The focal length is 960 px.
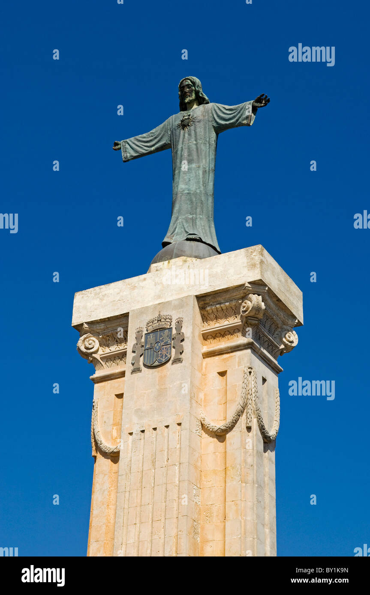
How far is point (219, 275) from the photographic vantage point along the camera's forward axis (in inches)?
841

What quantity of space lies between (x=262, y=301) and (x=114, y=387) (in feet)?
13.5

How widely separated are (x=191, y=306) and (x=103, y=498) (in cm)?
468

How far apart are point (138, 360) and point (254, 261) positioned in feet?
11.2

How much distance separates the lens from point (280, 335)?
2212cm

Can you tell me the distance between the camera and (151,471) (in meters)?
20.0

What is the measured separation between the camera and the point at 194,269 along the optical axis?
21797mm

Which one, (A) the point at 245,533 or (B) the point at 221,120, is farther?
(B) the point at 221,120

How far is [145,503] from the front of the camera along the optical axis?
19750 mm

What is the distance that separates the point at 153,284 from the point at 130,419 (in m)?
3.29

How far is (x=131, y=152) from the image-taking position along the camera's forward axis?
25.3 metres

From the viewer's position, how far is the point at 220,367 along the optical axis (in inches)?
827

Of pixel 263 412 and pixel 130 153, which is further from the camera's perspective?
pixel 130 153

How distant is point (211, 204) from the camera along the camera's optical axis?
23859mm

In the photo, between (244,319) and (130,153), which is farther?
(130,153)

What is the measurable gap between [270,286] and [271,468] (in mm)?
3964

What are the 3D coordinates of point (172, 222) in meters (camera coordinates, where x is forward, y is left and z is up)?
(23.80, 0.32, 1.87)

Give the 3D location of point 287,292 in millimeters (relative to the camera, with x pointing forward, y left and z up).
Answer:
(21984, -2346, 113)

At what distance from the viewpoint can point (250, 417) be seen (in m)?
20.0

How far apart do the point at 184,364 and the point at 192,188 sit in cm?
521
